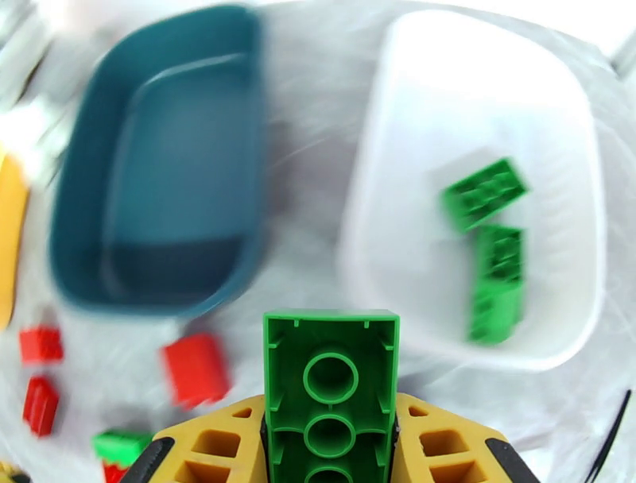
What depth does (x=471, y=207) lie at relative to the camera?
0.205 meters

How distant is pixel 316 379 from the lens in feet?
0.254

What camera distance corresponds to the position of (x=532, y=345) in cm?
17.4

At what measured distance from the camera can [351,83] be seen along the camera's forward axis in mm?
260

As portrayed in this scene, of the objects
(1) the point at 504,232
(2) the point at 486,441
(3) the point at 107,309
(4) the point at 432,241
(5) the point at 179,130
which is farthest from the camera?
(5) the point at 179,130

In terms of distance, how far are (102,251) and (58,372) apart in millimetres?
130

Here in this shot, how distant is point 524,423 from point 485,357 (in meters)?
0.118

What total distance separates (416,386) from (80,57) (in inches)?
15.05

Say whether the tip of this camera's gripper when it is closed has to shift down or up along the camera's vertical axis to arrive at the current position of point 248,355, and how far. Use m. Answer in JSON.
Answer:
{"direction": "down", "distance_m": 0.026}

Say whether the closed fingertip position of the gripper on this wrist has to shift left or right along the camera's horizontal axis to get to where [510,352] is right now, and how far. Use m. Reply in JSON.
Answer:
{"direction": "right", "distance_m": 0.115}

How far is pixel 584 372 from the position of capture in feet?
0.636

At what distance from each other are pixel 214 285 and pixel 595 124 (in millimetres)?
399

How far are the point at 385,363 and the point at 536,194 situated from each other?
0.743 feet

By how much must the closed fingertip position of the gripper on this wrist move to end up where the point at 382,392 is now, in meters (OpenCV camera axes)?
(0.011, -0.013, -0.015)

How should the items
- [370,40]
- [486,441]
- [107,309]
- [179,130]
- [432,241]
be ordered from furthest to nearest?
[370,40]
[179,130]
[432,241]
[107,309]
[486,441]

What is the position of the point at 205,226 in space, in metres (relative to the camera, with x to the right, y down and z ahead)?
(-0.086, -0.012, 0.230)

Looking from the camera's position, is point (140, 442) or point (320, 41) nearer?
point (140, 442)

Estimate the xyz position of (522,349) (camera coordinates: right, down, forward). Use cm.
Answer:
(12.3, 6.7, 17.5)

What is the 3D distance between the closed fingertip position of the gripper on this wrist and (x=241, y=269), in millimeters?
89

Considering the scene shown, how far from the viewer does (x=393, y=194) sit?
0.231 meters

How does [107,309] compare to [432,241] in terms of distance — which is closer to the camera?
[107,309]

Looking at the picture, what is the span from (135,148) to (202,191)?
0.089 metres

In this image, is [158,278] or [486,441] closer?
[486,441]

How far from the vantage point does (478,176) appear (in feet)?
0.690

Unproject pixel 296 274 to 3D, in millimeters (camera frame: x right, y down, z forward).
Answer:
(-19, 20, 223)

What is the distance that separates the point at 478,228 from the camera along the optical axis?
0.729ft

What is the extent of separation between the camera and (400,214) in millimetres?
228
